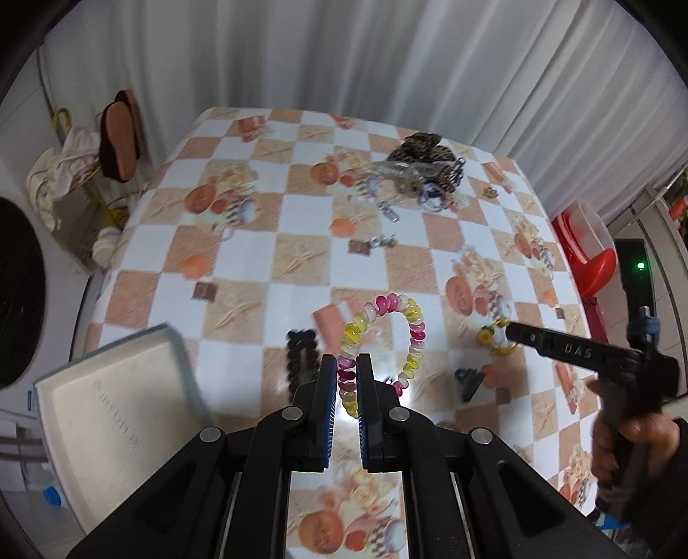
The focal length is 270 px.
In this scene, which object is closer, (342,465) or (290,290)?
(342,465)

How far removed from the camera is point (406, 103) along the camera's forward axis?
548mm

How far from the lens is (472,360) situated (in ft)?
0.880

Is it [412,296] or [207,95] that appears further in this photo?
[207,95]

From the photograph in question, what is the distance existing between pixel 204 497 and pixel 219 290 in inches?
9.06

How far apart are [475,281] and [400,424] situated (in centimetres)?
29.4

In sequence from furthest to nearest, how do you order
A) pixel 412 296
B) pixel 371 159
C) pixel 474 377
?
pixel 371 159, pixel 412 296, pixel 474 377

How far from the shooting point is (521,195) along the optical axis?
0.452 meters

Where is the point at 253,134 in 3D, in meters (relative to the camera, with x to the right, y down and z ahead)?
(-0.156, -0.264, 0.365)

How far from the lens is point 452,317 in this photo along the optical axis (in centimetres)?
28.7

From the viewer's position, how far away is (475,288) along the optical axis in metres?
0.313

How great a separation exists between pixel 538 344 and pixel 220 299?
0.966 feet

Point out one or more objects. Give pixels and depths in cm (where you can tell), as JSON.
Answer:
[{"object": "red bin", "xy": [589, 250]}, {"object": "white open box", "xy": [112, 413]}, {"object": "black clip", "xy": [469, 381], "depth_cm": 24.5}, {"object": "checked table", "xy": [301, 215], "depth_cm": 30.6}]

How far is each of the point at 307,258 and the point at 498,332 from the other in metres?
0.247

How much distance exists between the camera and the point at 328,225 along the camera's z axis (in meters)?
0.308

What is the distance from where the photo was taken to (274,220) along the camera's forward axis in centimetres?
29.6

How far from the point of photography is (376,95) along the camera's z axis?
535 mm

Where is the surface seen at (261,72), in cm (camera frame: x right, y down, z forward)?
(-19.4, -50.2, 42.3)
